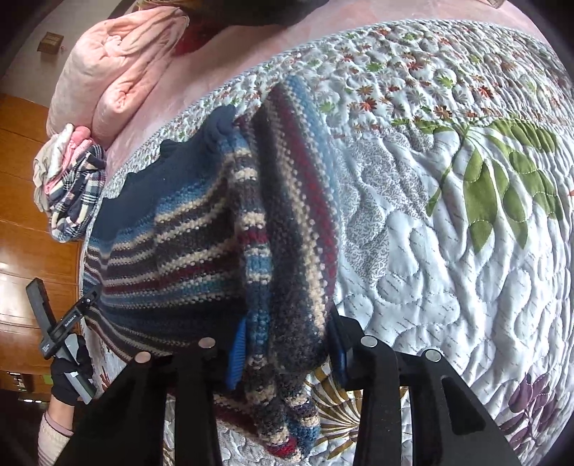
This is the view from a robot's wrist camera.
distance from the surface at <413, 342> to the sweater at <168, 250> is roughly 17 cm
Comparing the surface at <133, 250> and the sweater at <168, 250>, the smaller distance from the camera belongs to the sweater at <168, 250>.
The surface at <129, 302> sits 18 cm from the camera.
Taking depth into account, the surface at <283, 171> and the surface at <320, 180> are 2 cm apart.
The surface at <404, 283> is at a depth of 10 cm.
